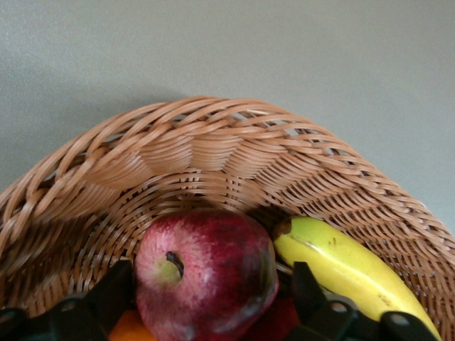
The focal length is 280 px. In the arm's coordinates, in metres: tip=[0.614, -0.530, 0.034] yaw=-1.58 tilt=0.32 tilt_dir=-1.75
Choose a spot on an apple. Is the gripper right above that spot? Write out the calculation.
Apple: at (206, 273)
Where the gripper would land: (212, 277)
Error right in the image ≈ -0.012 m
Error up in the image ≈ 0.026 m
Image right, in the arm's axes = (cos(yaw), sin(yaw)) = (cos(-1.58), sin(-1.58)) = (-0.009, -1.000)
Image up, in the arm's axes = (-sin(yaw), cos(yaw)) = (1.000, -0.009)
Move = error right × image right + error up × image up = -0.012 × (-0.009, -1.000) + 0.026 × (1.000, -0.009) = (0.026, 0.012) m
Target = tip + move = (0.614, -0.530) + (0.026, 0.012) = (0.640, -0.518) m
Distance to move = √(0.026² + 0.012²) = 0.029 m
Lined up (within 0.02 m)? 0.029 ≥ 0.02, so no
